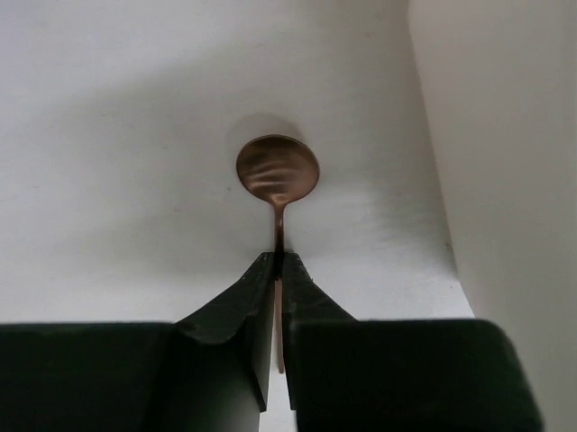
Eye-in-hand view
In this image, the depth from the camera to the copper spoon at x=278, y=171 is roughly 12.7cm.
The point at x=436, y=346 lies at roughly 3.2cm from the camera.
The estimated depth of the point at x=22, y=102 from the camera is 12.3cm.
